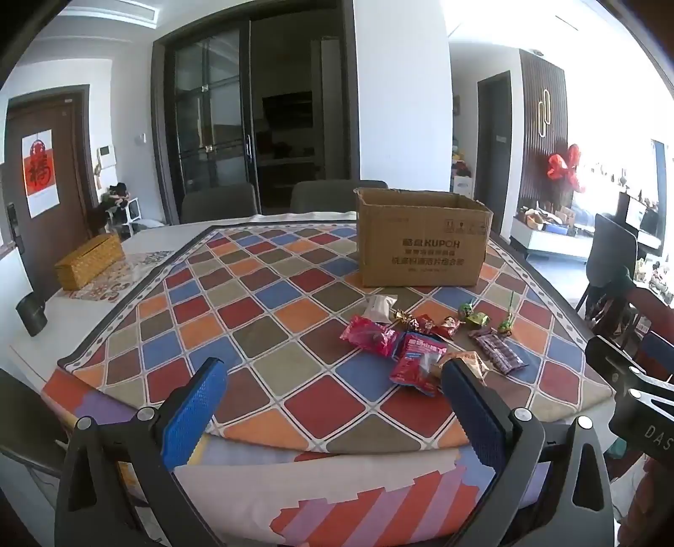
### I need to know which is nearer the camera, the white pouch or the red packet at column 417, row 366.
Of the white pouch and the red packet at column 417, row 366, nearest the camera position is the red packet.

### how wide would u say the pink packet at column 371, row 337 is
The true width of the pink packet at column 371, row 337 is 3.8 centimeters.

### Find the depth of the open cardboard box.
In this image, the depth of the open cardboard box is roughly 40.3 centimeters.

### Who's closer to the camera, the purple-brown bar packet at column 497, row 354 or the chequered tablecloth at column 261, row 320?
Comparing the purple-brown bar packet at column 497, row 354 with the chequered tablecloth, the nearer to the camera is the purple-brown bar packet.

